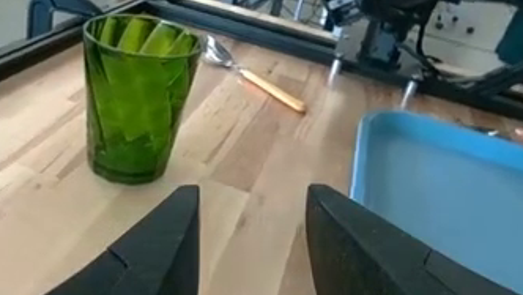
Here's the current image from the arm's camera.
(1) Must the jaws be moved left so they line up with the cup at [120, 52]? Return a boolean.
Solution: true
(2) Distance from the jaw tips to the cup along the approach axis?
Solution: 24.7 cm
